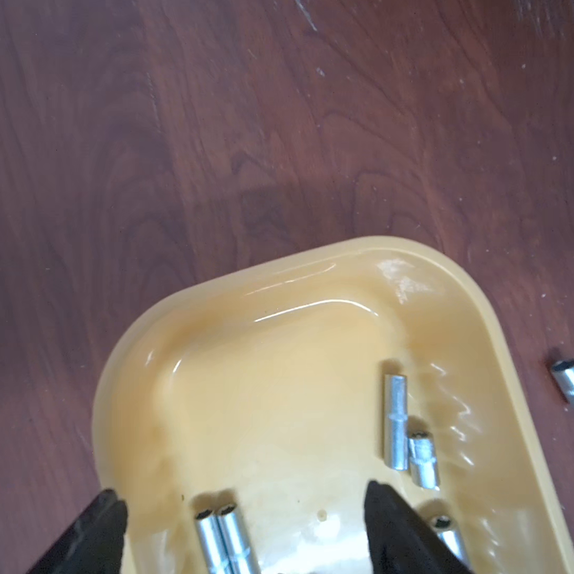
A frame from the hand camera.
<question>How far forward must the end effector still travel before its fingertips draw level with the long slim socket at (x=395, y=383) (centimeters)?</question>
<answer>Roughly 9.1 centimeters</answer>
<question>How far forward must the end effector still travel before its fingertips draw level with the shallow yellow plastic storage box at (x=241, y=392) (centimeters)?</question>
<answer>Roughly 9.0 centimeters</answer>
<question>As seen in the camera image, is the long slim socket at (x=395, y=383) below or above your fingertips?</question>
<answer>Above</answer>
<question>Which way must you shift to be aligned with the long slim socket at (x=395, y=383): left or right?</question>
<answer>Right</answer>
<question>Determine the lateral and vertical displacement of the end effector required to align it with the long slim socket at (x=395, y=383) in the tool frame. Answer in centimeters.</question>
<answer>Right 8.0 centimeters, down 4.3 centimeters</answer>
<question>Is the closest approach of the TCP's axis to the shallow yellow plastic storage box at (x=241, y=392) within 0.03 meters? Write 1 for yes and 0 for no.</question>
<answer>0</answer>
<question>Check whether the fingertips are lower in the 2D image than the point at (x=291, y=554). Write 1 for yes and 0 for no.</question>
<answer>0</answer>
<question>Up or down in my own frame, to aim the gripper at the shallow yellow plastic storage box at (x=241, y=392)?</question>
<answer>Down</answer>
